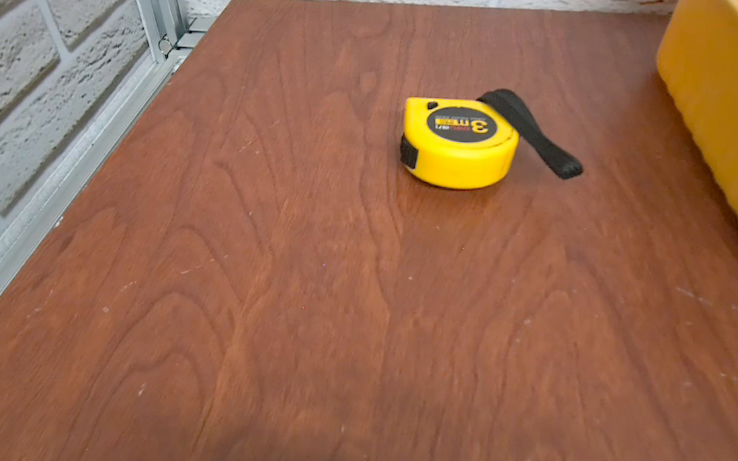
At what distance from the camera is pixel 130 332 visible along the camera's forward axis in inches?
7.55

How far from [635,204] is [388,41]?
0.205 meters

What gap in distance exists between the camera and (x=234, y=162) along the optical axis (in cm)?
26.8

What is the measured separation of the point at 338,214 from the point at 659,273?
14.9cm

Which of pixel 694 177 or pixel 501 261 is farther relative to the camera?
pixel 694 177

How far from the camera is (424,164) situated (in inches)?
9.76

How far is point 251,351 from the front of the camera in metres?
0.189

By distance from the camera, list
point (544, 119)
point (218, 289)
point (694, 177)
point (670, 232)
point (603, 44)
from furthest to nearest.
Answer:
point (603, 44) > point (544, 119) > point (694, 177) > point (670, 232) > point (218, 289)

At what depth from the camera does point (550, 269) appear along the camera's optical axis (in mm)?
227

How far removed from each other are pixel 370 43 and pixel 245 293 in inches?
9.21

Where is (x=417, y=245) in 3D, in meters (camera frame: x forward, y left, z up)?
(0.232, -0.022, -0.007)

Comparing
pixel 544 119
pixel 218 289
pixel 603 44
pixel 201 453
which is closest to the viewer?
pixel 201 453

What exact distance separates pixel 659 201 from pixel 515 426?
147 millimetres

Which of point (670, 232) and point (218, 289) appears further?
point (670, 232)

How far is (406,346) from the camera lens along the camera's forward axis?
196mm

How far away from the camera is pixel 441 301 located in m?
0.212

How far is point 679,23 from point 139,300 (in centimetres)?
34.2

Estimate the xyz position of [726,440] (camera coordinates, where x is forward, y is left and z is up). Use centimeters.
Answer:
(18.3, -12.4, -7.0)

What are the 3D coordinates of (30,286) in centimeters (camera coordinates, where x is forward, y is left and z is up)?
(20.4, 17.3, -2.7)

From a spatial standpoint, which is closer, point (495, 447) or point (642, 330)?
point (495, 447)

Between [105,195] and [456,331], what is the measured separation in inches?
8.13

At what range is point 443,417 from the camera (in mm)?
178

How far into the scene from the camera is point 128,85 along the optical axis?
0.385 m
